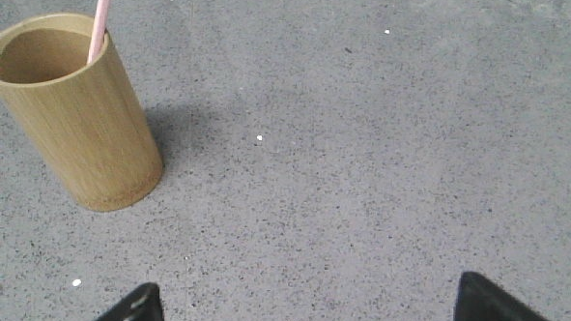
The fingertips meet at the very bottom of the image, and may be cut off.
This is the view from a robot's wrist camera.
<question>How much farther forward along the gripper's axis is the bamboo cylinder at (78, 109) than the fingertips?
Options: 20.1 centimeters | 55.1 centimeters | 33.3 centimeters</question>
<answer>20.1 centimeters</answer>
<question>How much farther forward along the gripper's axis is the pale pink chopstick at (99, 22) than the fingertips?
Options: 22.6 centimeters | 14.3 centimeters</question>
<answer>22.6 centimeters</answer>
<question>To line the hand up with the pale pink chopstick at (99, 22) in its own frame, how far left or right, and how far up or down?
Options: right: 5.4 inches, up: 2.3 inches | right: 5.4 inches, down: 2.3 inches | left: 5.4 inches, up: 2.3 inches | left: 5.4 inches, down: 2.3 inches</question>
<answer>left: 5.4 inches, up: 2.3 inches</answer>
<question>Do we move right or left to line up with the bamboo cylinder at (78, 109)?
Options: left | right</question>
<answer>left</answer>
